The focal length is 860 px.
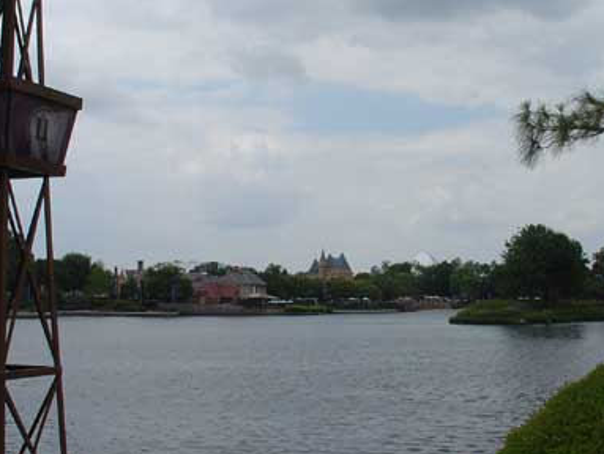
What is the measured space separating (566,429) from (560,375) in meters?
32.4

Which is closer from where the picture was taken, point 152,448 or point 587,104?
point 587,104

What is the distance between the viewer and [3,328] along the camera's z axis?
329 inches

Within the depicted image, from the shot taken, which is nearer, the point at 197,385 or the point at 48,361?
the point at 197,385

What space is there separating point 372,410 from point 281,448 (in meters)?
6.80

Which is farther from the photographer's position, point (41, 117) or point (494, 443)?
point (494, 443)

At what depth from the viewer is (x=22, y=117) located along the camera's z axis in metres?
8.30

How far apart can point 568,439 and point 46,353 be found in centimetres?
5293

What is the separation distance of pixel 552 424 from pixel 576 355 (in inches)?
1767

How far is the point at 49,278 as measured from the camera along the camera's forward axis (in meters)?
9.75

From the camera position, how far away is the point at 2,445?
8349mm

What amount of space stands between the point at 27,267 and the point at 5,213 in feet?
2.04

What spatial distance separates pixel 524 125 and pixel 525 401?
63.9 feet

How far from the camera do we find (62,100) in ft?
28.3

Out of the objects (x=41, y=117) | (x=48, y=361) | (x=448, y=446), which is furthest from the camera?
(x=48, y=361)

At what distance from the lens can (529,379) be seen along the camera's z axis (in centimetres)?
3482

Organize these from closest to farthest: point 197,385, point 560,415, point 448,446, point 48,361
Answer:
1. point 560,415
2. point 448,446
3. point 197,385
4. point 48,361

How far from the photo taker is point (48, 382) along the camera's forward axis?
35.2 m

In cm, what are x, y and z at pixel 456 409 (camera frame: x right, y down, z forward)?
(468, 550, 2618)

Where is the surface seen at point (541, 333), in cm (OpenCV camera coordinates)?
(2124, 940, 7612)

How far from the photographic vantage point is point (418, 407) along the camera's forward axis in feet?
87.5

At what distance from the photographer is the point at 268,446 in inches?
791

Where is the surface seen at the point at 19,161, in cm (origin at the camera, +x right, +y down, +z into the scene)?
(-272, -63, 829)
